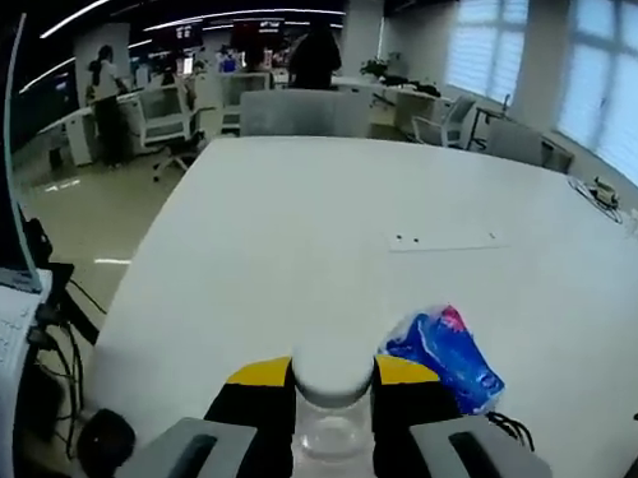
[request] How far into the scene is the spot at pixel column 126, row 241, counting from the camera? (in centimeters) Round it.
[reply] 161 cm
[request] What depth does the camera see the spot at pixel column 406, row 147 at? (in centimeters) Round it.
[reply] 91 cm
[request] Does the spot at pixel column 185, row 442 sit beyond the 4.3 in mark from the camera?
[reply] no
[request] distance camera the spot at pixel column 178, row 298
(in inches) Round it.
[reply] 13 in
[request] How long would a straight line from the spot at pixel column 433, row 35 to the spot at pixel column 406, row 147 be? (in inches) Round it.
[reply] 182 in
